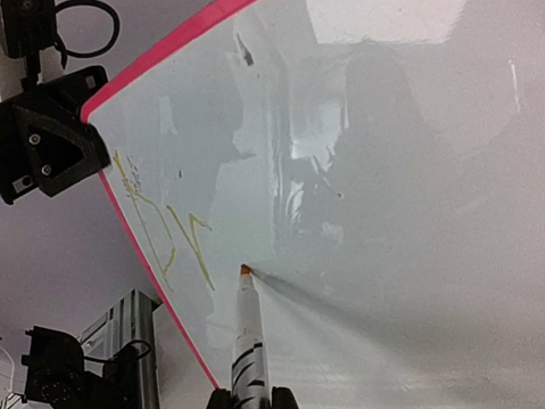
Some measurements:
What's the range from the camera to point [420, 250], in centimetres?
About 8 centimetres
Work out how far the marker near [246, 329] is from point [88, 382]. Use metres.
About 0.39 metres
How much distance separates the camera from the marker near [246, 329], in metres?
About 0.11 metres
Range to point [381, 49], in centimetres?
About 7 centimetres
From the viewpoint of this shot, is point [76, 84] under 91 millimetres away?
No
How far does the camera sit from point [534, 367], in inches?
About 3 inches
